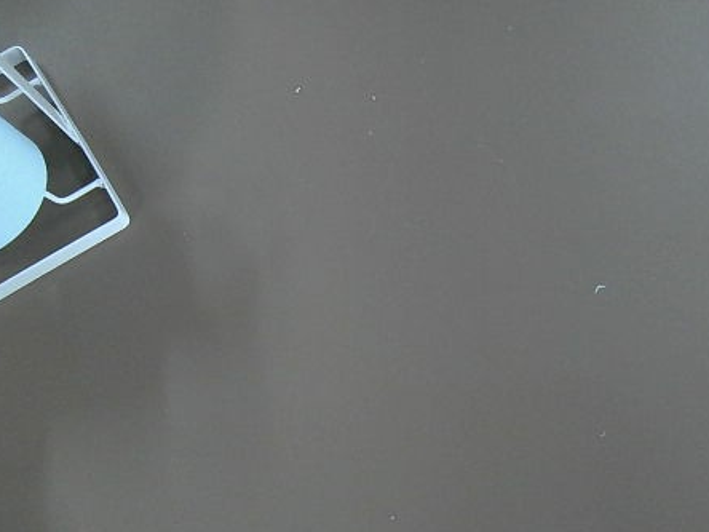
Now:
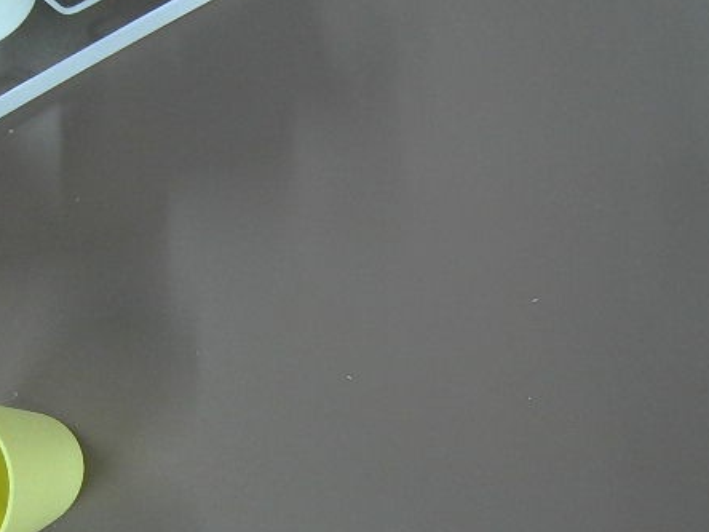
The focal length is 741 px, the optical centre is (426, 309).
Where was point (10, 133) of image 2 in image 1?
out of view
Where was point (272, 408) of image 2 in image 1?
out of view
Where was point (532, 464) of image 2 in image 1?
out of view
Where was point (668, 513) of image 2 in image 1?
out of view
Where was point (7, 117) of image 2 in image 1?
out of view
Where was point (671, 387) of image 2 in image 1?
out of view
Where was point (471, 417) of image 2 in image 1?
out of view
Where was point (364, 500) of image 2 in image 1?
out of view
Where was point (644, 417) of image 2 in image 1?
out of view
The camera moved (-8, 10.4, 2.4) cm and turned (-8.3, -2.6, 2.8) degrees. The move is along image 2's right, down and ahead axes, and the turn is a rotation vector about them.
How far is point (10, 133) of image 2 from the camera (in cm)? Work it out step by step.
Same point in image 1: out of view, so can't triangulate
Depth by eye ≈ 39.7 cm
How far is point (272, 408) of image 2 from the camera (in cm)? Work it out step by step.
Same point in image 1: out of view, so can't triangulate
Depth by eye ≈ 38.0 cm
